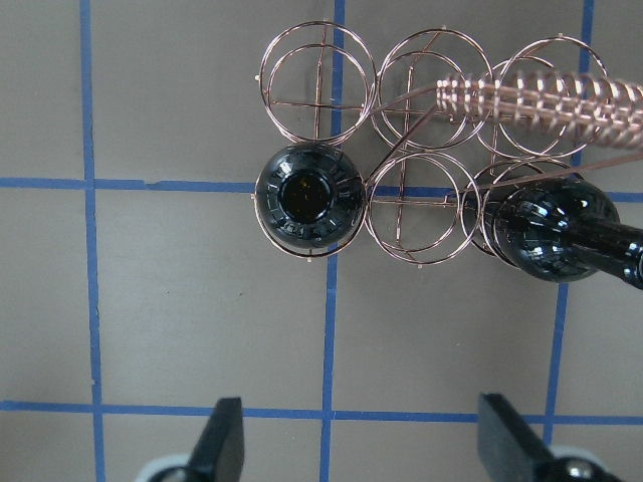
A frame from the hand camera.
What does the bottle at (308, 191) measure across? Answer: 73 mm
